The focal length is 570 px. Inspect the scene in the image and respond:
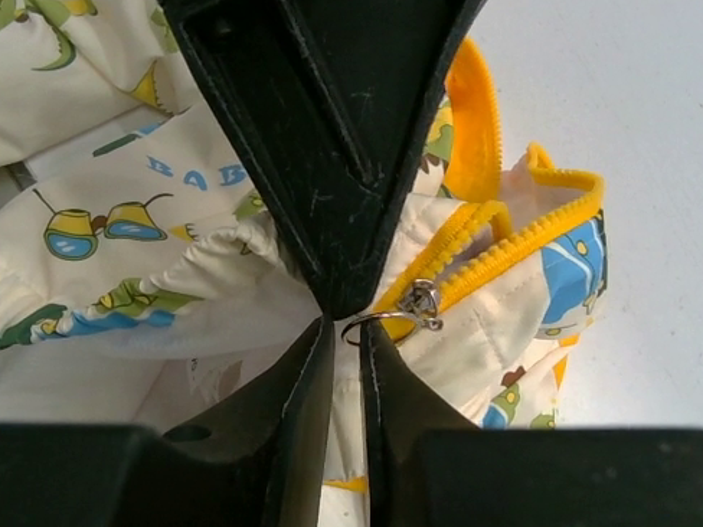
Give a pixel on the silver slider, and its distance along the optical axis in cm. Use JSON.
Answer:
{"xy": [417, 301], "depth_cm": 15.2}

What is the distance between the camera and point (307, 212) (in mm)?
137

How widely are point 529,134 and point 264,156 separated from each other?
316mm

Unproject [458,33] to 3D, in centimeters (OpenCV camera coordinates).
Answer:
(2.4, -5.0, 12.3)

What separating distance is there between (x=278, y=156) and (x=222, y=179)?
5.04 inches

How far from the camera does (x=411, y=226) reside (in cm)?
16.1

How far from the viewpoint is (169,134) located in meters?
0.26

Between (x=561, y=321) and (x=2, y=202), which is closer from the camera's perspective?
(x=561, y=321)

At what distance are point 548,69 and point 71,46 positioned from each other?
324 millimetres

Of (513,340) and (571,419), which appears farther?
(571,419)

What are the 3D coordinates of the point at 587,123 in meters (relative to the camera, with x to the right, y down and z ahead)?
(0.181, -0.108, 0.426)

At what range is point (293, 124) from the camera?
132 mm

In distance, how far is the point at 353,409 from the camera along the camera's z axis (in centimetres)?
15.6

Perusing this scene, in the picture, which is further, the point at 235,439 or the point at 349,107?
the point at 349,107

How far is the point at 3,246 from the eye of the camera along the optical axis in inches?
7.39

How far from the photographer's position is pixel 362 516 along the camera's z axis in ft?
0.99

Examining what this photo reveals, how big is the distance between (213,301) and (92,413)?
12.8 cm

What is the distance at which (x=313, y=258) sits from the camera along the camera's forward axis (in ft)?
0.46
